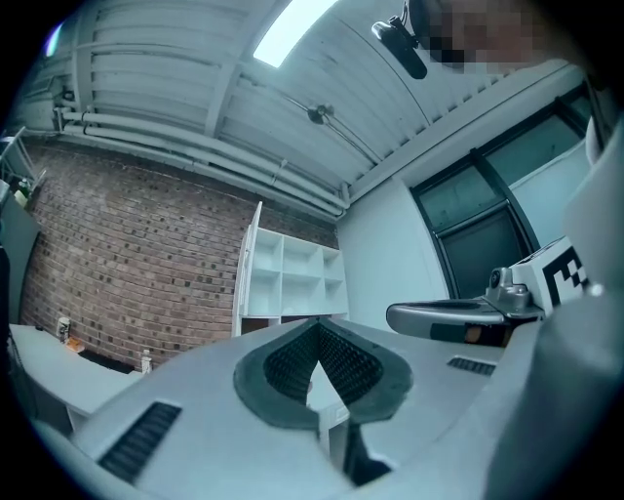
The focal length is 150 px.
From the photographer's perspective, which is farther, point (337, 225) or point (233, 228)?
point (337, 225)

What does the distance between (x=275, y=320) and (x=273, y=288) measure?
252mm

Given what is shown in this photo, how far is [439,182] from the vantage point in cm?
134.2

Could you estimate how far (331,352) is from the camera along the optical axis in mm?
86

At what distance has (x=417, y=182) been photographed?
1483 mm

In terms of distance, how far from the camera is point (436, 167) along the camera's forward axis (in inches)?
49.80

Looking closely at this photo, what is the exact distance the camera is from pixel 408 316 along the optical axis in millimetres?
101

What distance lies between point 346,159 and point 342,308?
1.66 metres

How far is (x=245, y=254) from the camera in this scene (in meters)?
0.94

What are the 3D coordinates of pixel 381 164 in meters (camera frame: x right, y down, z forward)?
(0.827, -1.022, 1.574)

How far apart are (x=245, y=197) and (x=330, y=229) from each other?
1202 millimetres

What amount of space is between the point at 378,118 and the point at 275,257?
1677 millimetres

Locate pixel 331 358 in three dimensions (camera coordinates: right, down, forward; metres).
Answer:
(0.012, 0.075, 0.086)

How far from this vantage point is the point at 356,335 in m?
0.08

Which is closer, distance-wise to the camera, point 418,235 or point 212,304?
point 212,304

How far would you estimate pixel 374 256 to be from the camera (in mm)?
1556

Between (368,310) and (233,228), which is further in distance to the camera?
(368,310)

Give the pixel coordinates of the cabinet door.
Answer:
(248, 260)
